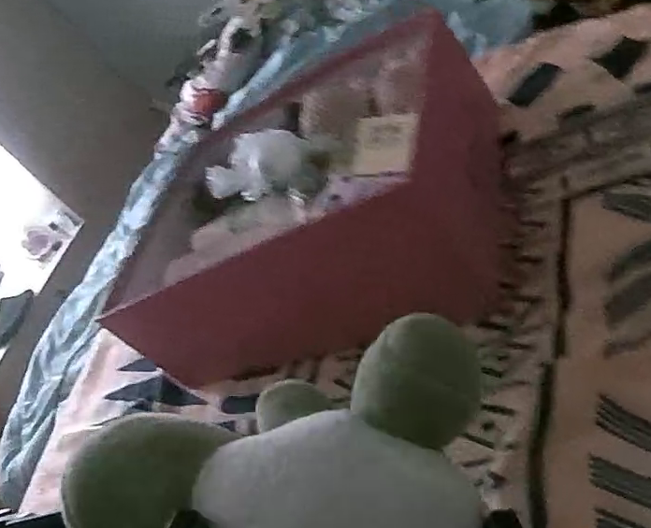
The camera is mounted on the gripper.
Depth of the point at (55, 396) from the viewer? Report lengths in cm.
97.4
hey which is further back, the point at (254, 273) or the point at (257, 365)
point at (257, 365)
Okay, the point at (489, 280) versus the point at (96, 44): which one's closer to the camera?
point at (489, 280)
Depth to the point at (191, 109), please. Report lengths in cm.
145.2
If I'm looking through this camera, how far away is the point at (48, 80)? Report lengths in cm.
245.5
What distance separates the point at (489, 280) from the point at (254, 273)? Report lengths in cm.
13.5
Distance from the point at (96, 44) to the point at (55, 396)? Report lengths in cm.
228.9
